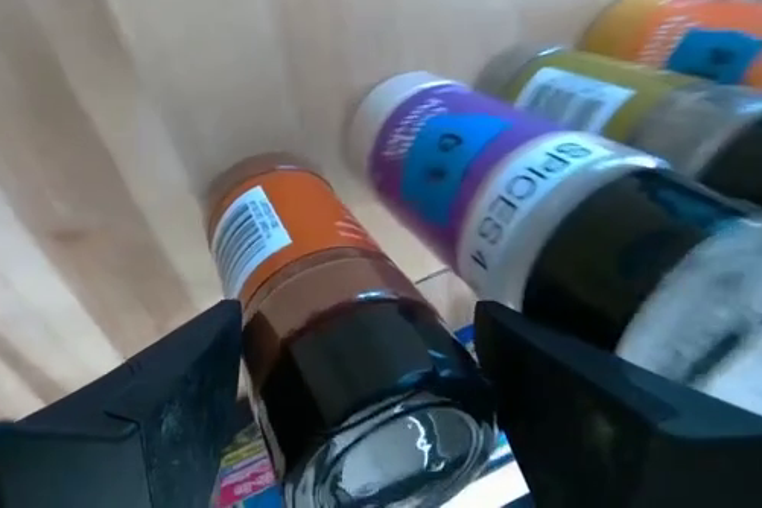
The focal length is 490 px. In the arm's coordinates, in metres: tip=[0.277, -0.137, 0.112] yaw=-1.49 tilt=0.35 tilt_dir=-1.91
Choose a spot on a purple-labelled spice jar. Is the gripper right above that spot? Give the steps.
Purple-labelled spice jar: pixel (473, 166)
Going straight down, the gripper lands at: (363, 319)
Error right in the picture ≈ 0.040 m
Error up in the picture ≈ 0.023 m
Picture right, in the arm's axes = (cos(yaw), sin(yaw)) = (cos(-1.49), sin(-1.49)) = (0.081, -0.997)
Picture up, in the arm's axes = (-sin(yaw), cos(yaw)) = (0.997, 0.081)
Move = error right × picture right + error up × picture up = 0.040 × (0.081, -0.997) + 0.023 × (0.997, 0.081) = (0.026, -0.038) m
New position = tip + move = (0.277, -0.137) + (0.026, -0.038) = (0.303, -0.175) m
Length of the move = √(0.026² + (-0.038)²) = 0.046 m
Lined up (within 0.02 m)? 0.046 ≥ 0.02, so no
